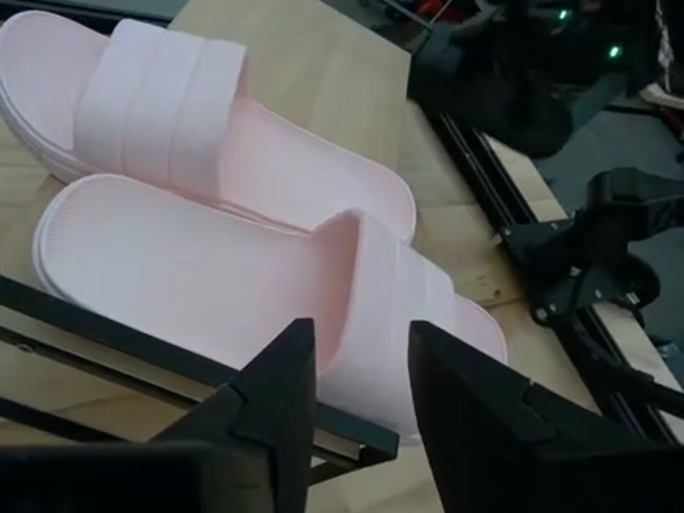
Prompt: If you stretched a string from the surface at (x=547, y=265) straight to the surface at (x=175, y=75), how long would it be? Use inches. No need to be exact. Return JSON.
Response: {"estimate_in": 21}

Prompt: Which is nearer to us in this shot, the surface at (x=307, y=19) or the surface at (x=225, y=409)? Return JSON.
Response: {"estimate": "surface at (x=225, y=409)"}

Prompt: The surface at (x=175, y=75) and the surface at (x=527, y=215): how much farther off is the second one? Use inches. No need to be exact. Return JSON.
Response: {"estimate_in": 18}

Prompt: Could you tell me how far apart the surface at (x=307, y=19) and the surface at (x=195, y=88) really are? Use inches. No need to be exact. Return JSON.
Response: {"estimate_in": 10}

